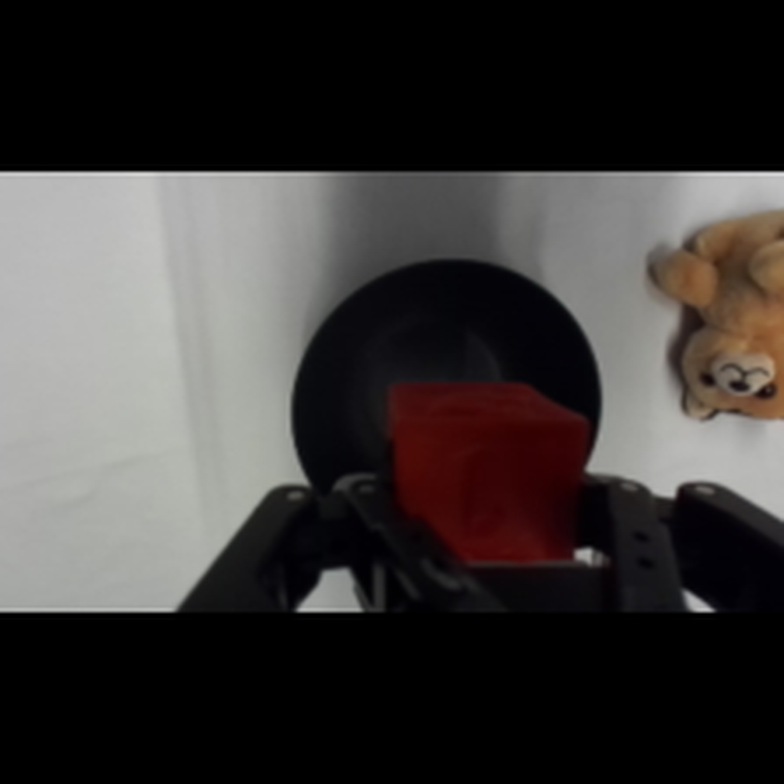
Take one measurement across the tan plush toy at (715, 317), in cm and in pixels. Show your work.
Actual size ≈ 11.8 cm
Opposite edges: (715, 225), (715, 414)
Size in the image = 414 - 225 = 189 px
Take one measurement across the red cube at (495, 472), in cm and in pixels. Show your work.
Actual size ≈ 5.4 cm
Opposite edges: (393, 472), (582, 472)
Size in the image = 582 - 393 = 189 px
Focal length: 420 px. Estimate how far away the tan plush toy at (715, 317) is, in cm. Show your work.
Depth = focal length * actual size / size in the image = 420 * 11.8 / 189 = 26.2 cm
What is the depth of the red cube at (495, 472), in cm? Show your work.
Depth = focal length * actual size / size in the image = 420 * 5.4 / 189 = 12.0 cm
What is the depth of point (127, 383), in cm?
29.2
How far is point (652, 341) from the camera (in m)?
0.293
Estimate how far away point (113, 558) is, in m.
0.325
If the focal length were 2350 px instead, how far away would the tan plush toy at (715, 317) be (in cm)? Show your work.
Depth = focal length * actual size / size in the image = 2350 * 11.8 / 189 = 146.7 cm
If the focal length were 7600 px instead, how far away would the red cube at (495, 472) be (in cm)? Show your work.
Depth = focal length * actual size / size in the image = 7600 * 5.4 / 189 = 217.1 cm
